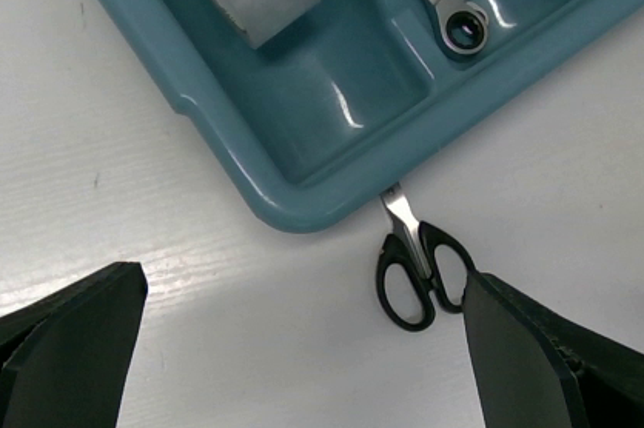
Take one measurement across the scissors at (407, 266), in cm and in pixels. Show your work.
Physical size ≈ 6.0 cm
Opposite edges: (377, 298), (443, 230)
Size in the image = sqrt((443 - 377)^2 + (298 - 230)^2) = 95 px
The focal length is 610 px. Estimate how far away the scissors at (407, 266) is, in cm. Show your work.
Depth = focal length * physical size / size in the image = 610 * 6.0 / 95 = 38.5 cm
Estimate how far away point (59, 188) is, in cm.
34.6
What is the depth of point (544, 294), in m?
0.393
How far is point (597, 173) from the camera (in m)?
0.412
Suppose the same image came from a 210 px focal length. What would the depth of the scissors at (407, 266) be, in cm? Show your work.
Depth = focal length * physical size / size in the image = 210 * 6.0 / 95 = 13.3 cm
